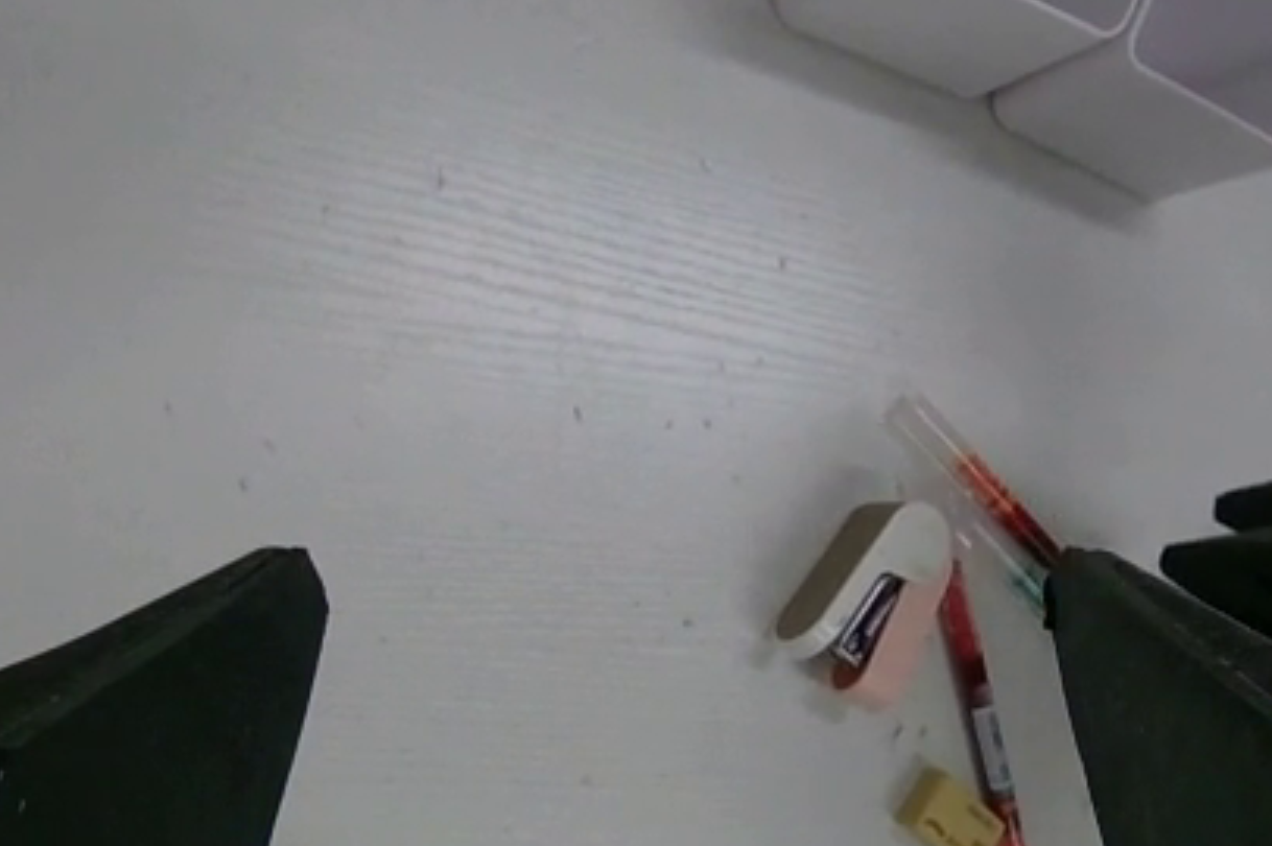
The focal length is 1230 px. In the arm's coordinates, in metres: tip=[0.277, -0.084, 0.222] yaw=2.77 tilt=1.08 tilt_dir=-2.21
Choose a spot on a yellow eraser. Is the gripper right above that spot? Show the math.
Yellow eraser: pixel (957, 828)
Going straight down, the gripper lands at: (362, 589)
Gap right in the picture ≈ 0.197 m
Gap up in the picture ≈ -0.080 m
Picture right, in the arm's axes = (cos(yaw), sin(yaw)) = (cos(2.77), sin(2.77)) = (-0.932, 0.363)
Picture up, in the arm's axes = (-sin(yaw), cos(yaw)) = (-0.363, -0.932)
Move = gap right × picture right + gap up × picture up = 0.197 × (-0.932, 0.363) + (-0.080) × (-0.363, -0.932) = (-0.155, 0.146) m
Goal = tip + move = (0.277, -0.084) + (-0.155, 0.146) = (0.122, 0.062) m
Distance to move = √((-0.155)² + 0.146²) = 0.213 m
Lined up (within 0.02 m)? 0.213 ≥ 0.02, so no
